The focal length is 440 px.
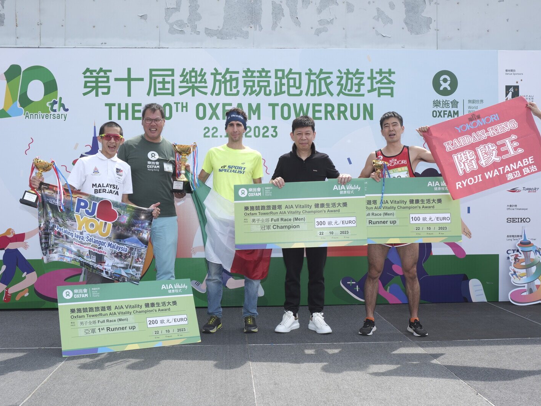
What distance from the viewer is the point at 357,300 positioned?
403 cm

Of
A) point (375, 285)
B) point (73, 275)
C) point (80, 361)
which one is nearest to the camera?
point (80, 361)

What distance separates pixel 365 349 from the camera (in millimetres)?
2765

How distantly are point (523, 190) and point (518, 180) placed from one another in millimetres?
106

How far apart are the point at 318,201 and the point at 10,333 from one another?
238cm

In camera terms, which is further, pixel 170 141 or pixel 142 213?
pixel 170 141

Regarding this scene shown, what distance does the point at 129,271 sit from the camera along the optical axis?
9.17ft

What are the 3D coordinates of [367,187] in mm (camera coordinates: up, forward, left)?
(103, 3018, -656)

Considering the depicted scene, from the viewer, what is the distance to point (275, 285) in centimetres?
401

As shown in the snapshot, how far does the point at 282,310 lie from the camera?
12.5 feet

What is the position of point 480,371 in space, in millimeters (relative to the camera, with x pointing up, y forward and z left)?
(-908, 2410, -1130)

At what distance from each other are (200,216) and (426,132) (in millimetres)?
1664

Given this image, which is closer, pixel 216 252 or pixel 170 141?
pixel 216 252

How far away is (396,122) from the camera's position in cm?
297

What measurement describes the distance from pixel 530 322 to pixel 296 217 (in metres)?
2.05

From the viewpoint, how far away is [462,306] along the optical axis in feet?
12.9

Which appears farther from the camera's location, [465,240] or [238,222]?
[465,240]

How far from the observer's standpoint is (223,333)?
3117 millimetres

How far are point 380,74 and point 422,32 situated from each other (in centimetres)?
59

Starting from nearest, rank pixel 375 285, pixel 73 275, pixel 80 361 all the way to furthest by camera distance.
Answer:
pixel 80 361 < pixel 375 285 < pixel 73 275

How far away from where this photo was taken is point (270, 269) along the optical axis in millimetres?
3998

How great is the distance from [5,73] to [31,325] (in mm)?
2144

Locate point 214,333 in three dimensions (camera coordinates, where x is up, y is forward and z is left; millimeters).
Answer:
(-916, 3128, 394)
